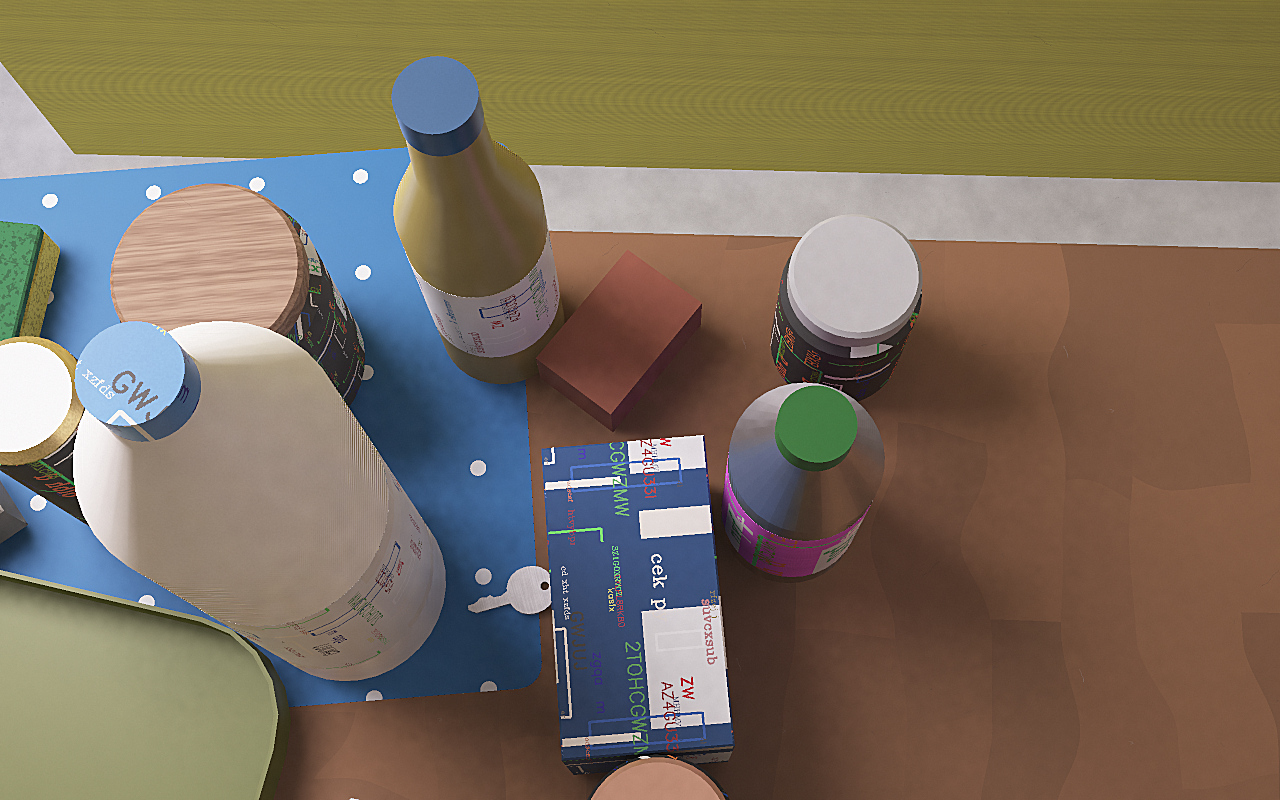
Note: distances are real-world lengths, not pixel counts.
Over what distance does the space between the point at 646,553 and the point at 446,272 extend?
5.51 inches

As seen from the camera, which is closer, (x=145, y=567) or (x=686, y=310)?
(x=145, y=567)

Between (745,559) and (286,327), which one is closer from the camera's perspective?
(286,327)

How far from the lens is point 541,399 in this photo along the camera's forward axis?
750 mm

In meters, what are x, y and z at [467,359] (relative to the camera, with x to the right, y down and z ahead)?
(-0.080, -0.019, 0.727)

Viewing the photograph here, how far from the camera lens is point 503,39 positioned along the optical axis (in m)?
1.28

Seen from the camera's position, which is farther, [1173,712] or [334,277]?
[334,277]

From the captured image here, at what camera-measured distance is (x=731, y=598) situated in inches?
28.36

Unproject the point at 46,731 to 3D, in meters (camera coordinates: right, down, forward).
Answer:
(-0.266, 0.149, 0.704)

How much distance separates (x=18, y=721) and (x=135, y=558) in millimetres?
269

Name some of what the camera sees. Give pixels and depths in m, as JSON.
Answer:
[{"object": "bottle", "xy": [473, 227], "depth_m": 0.600}]

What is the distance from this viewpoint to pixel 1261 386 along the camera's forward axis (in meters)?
0.75

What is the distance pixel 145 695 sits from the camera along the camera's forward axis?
708 millimetres

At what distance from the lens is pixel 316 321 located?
65.8 cm

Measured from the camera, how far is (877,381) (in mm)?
722

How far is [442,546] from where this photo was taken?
0.73 metres

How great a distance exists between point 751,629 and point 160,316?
0.959 ft

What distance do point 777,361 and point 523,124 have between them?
0.75m
